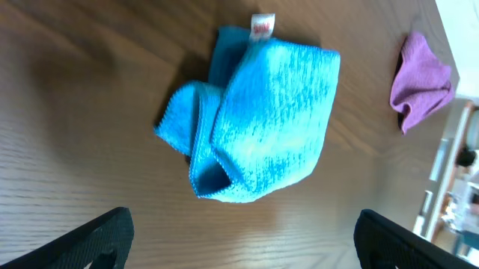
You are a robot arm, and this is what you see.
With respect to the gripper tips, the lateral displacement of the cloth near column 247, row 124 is 0.5 centimeters to the right.
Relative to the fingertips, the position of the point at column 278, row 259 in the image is lower.
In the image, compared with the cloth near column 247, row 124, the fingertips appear lower.
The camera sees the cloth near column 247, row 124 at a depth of 17.8 centimeters.
